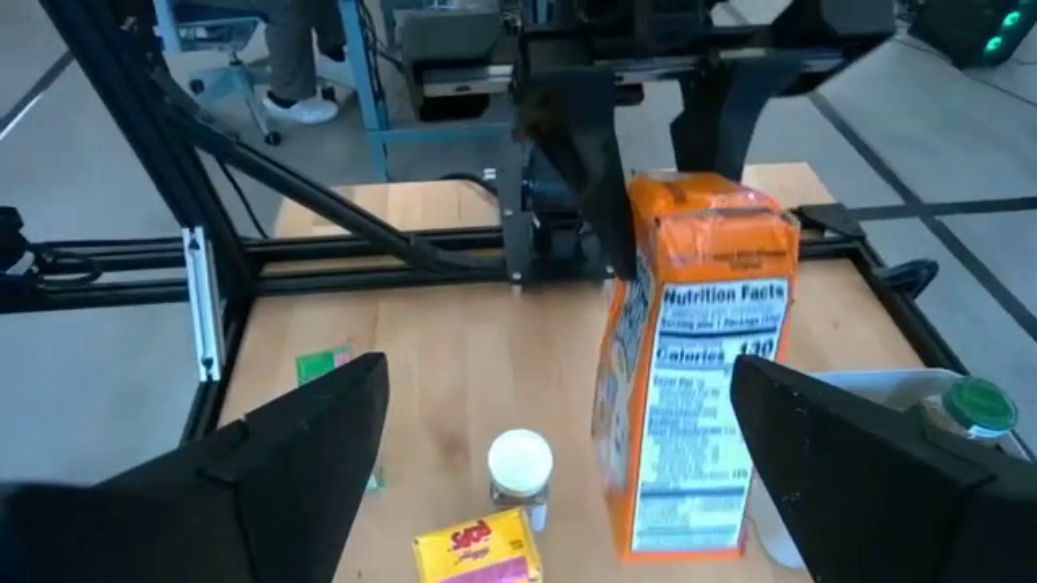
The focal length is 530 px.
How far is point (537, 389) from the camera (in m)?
0.524
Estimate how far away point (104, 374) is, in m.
1.494
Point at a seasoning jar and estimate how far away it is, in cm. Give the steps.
Position in the image: (520, 459)
Endpoints: (491, 480), (548, 480)
Size in the image = 548 − 491 = 57 px
Physical size ≈ 3.9 cm
Distance = focal length × physical size / size in the image = 530 × 3.9 / 57 = 36.3 cm
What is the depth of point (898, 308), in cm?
57.7
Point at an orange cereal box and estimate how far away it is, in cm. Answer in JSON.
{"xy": [700, 313], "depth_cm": 14.6}
